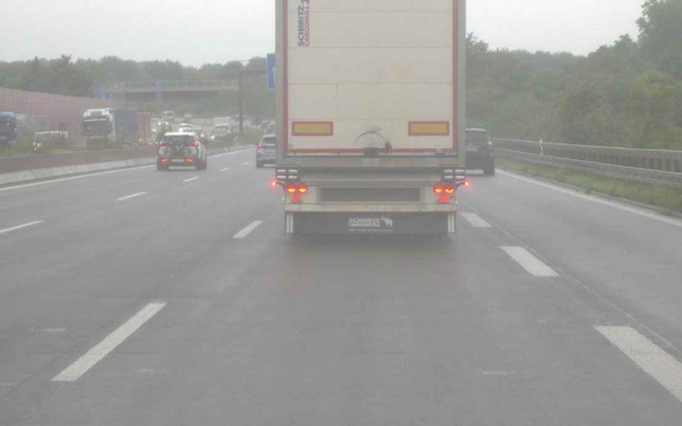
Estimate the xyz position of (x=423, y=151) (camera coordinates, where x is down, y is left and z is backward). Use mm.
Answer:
(-808, -1092, -27748)

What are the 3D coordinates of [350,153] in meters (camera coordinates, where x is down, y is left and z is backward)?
(-0.78, -0.13, -27.80)

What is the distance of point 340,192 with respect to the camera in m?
27.8

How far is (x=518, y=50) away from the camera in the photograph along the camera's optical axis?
27617 millimetres

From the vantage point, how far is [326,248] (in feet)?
91.2

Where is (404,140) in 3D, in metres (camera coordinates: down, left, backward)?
(-0.95, -0.83, -27.78)

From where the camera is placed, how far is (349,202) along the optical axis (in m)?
27.8

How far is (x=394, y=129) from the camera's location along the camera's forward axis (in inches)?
1093

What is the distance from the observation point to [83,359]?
14.5 meters

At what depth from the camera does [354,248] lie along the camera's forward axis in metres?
27.8

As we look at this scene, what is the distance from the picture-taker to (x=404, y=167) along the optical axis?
27736mm

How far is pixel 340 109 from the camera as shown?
2775cm

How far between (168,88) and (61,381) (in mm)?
14596

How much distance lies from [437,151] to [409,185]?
59cm
